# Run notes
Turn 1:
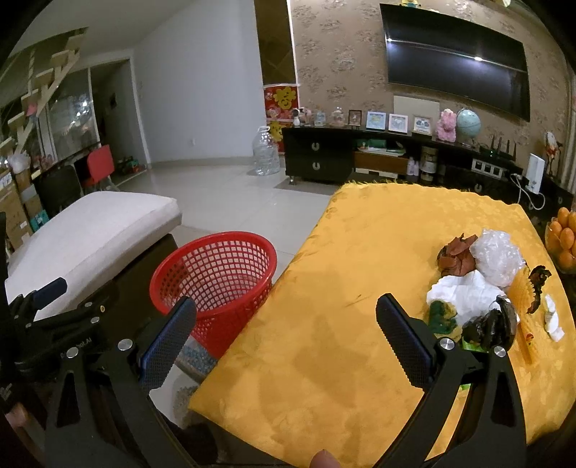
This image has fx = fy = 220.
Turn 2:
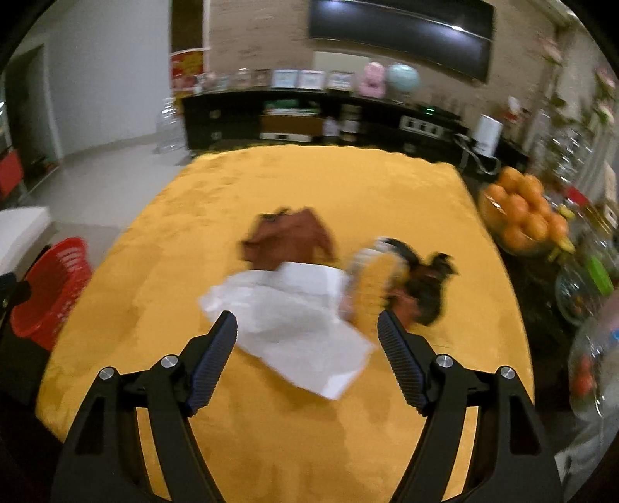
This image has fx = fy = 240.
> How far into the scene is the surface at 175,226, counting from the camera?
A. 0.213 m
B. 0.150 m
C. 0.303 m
C.
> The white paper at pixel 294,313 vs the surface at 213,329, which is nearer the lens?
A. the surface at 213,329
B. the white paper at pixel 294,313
A.
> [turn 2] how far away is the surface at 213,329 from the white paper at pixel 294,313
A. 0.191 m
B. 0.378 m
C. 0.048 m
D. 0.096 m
D.
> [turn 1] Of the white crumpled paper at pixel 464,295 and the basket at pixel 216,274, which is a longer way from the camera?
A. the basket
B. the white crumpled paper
A.
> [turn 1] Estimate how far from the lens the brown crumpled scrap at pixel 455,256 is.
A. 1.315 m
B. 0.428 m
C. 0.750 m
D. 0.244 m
D.
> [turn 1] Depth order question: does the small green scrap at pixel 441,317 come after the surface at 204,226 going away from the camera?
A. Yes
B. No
B.
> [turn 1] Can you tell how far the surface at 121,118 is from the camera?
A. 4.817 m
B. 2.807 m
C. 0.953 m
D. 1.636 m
B.
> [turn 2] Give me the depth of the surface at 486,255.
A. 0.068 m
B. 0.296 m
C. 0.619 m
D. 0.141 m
B.
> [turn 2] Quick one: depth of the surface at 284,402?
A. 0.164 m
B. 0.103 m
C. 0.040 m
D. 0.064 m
A.
